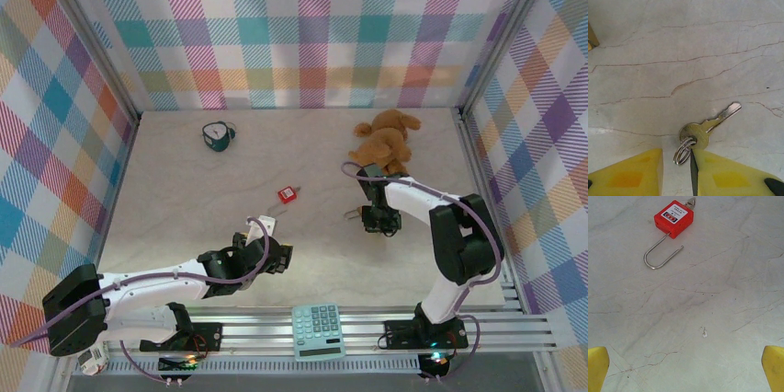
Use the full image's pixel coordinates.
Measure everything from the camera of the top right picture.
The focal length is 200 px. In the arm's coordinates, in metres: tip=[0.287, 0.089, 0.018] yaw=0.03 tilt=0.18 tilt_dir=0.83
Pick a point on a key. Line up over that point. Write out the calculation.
Key: at (709, 127)
Where the gripper would land: (675, 149)
Gap right in the image ≈ 0.017 m
Gap up in the image ≈ 0.011 m
Image right, in the arm's axes = (cos(yaw), sin(yaw)) = (cos(0.03), sin(0.03)) = (1.000, 0.030)
Image up, in the arm's axes = (-sin(yaw), cos(yaw)) = (-0.030, 1.000)
Move = gap right × image right + gap up × image up = 0.017 × (1.000, 0.030) + 0.011 × (-0.030, 1.000) = (0.017, 0.012) m
Goal = tip + move = (0.287, 0.089) + (0.017, 0.012) = (0.304, 0.101) m
Length of the move = √(0.017² + 0.012²) = 0.021 m
Already lined up (within 0.02 m)? 0.021 ≥ 0.02, so no
